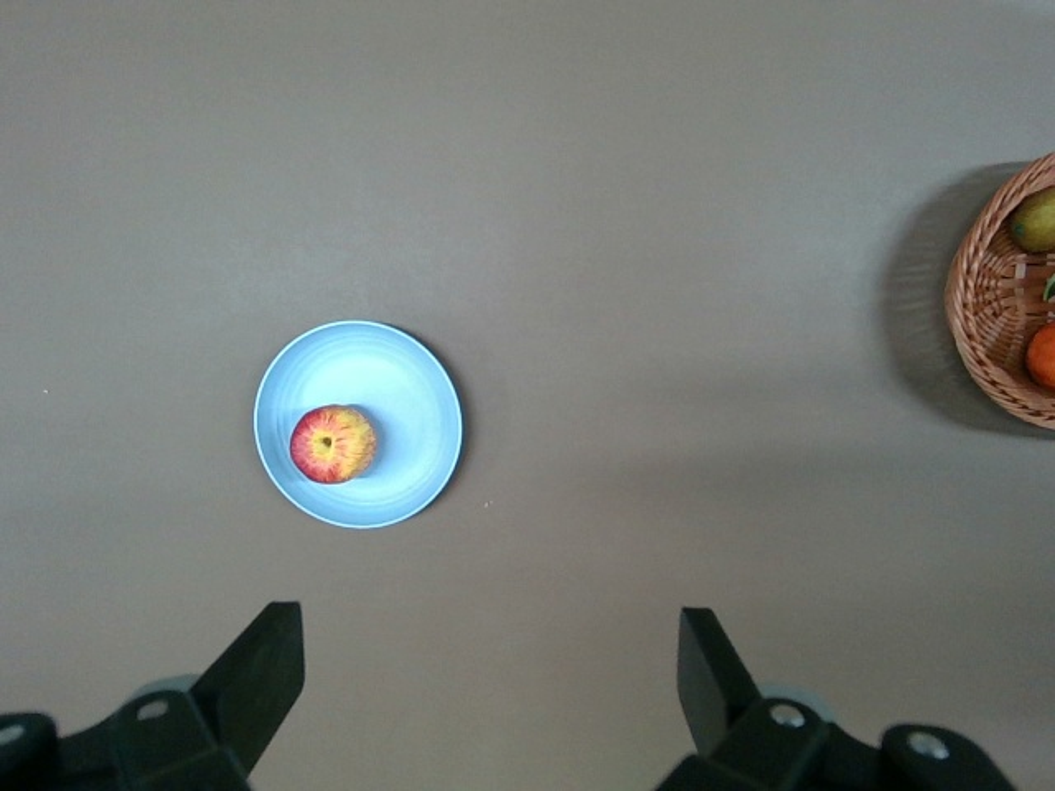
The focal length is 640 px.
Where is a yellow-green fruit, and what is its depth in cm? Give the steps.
Location: (1024, 229)
Opposite edges: (1031, 195), (1031, 251)
Size in pixels = 251 - 195 = 56 px
Actual size: about 4.7 cm
Depth = focal length * actual size / size in pixels = 640 * 4.7 / 56 = 53.7 cm
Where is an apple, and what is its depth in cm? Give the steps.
Location: (335, 440)
Opposite edges: (303, 473), (362, 415)
Size in pixels = sqrt((362 - 303)^2 + (473 - 415)^2) = 83 px
Actual size: about 7.3 cm
Depth = focal length * actual size / size in pixels = 640 * 7.3 / 83 = 56.3 cm
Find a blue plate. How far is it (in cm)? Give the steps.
Location: (368, 366)
Opposite edges: (254, 425), (462, 425)
Size in pixels = 462 - 254 = 208 px
Actual size: about 19.9 cm
Depth = focal length * actual size / size in pixels = 640 * 19.9 / 208 = 61.2 cm
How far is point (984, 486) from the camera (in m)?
0.62
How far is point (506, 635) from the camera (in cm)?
65.0
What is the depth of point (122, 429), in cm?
63.4
